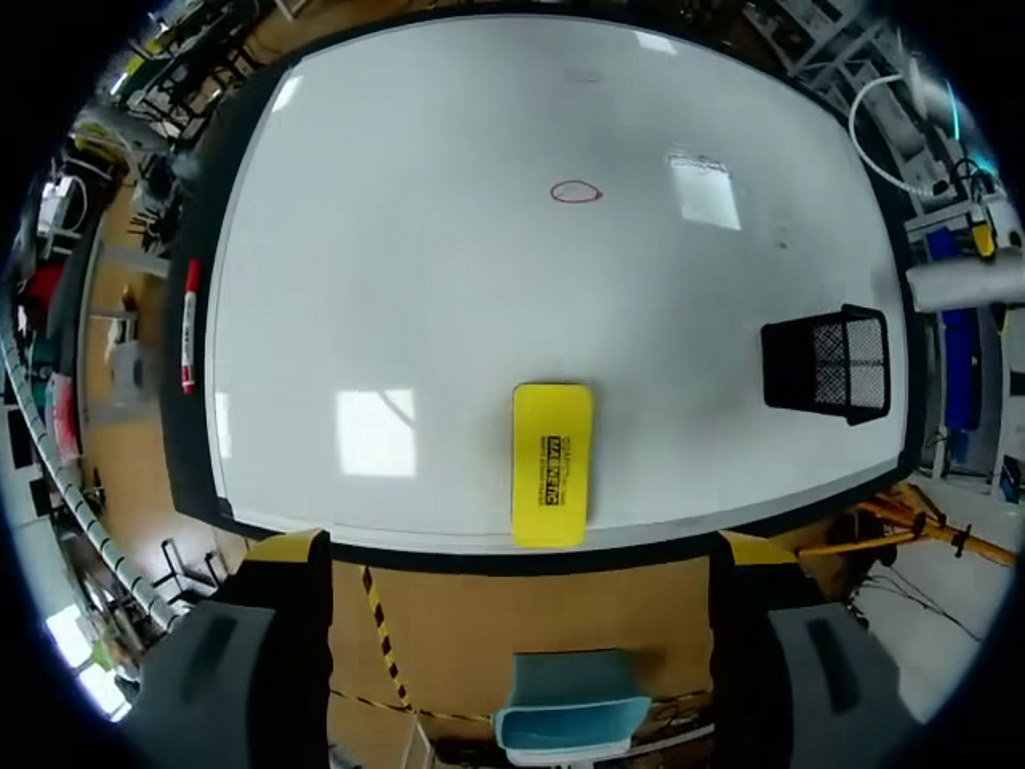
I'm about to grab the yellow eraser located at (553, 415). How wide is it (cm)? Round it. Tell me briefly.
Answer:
Somewhere near 5 cm.
